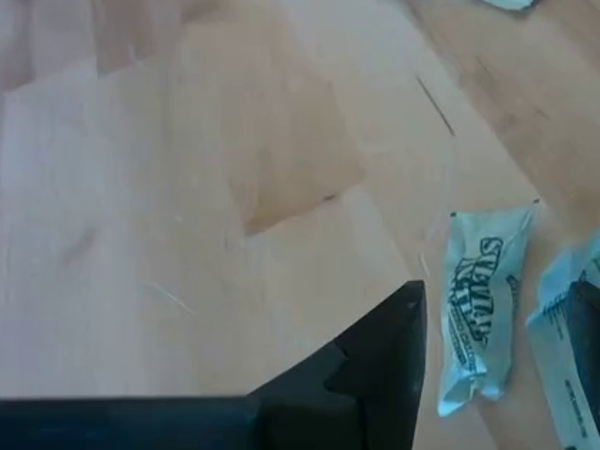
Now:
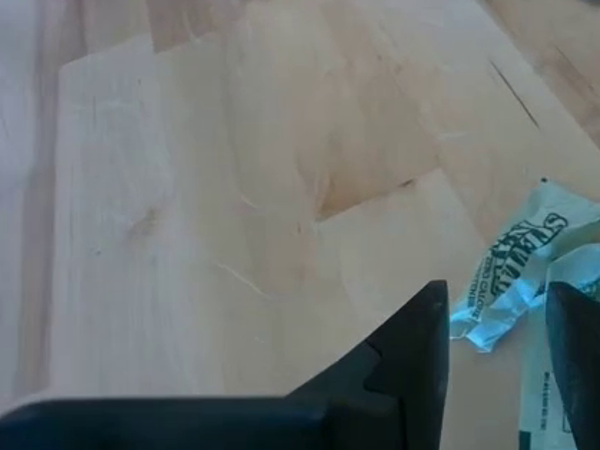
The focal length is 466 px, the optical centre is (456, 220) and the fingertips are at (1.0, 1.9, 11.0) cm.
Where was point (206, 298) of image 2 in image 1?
[136, 316]
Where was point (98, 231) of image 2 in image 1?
[35, 254]
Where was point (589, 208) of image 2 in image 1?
[507, 220]
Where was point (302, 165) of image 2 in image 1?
[233, 185]
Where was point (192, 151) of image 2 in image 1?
[129, 173]
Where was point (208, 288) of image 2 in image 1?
[138, 307]
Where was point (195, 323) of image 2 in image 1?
[124, 340]
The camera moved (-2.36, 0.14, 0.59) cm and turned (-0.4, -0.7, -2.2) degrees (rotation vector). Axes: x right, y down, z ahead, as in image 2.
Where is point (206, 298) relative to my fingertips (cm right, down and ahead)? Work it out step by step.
In image 1: (136, 316)
Lens distortion: small
With the camera's turn undone = (136, 316) rotated by (0.4, 0.7, 2.2) degrees = (141, 300)
Disparity in x = 141 - 206 = -65 px
Pixels from centre = 141 - 456 = -315 px
Depth = (focal length × move right - pixels from centre × move ahead) / disparity = (466 × (-2.36) - (-315) × 0.59) / (-65) = (-1099.76 - (-185.85)) / (-65) = -913.91 / (-65) = 14.1 cm
Right of the camera = (x - centre x) × depth / focal length = (206 - 456) × 14.1 / 466 = -7.6 cm
Down from the camera = (y - centre y) × depth / focal length = (298 - 220) × 14.1 / 466 = 2.4 cm
From the fingertips = (right, down, depth) - fingertips = (-7.6, 2.4, 14.1) - (1.0, 1.9, 11.0) = (-8.6, 0.5, 3.1) cm
Between the fingers? no
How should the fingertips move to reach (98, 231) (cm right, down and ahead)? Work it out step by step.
In image 1: (35, 254)
Lens distortion: small
With the camera's turn undone = (35, 254) rotated by (0.4, 0.7, 2.2) degrees = (44, 234)
Disparity in x = 44 - 98 = -54 px
Pixels from centre = 44 - 456 = -412 px
Depth = (focal length × move right - pixels from centre × move ahead) / disparity = (466 × (-2.36) - (-412) × 0.59) / (-54) = (-1099.76 - (-243.08)) / (-54) = -856.68 / (-54) = 15.9 cm
Right of the camera ≈ -12.4 cm
Down from the camera ≈ 0.4 cm
From the fingertips = (right, down, depth) - fingertips = (-12.4, 0.4, 15.9) - (1.0, 1.9, 11.0) = (-13.4, -1.5, 4.9) cm
Between the fingers? no
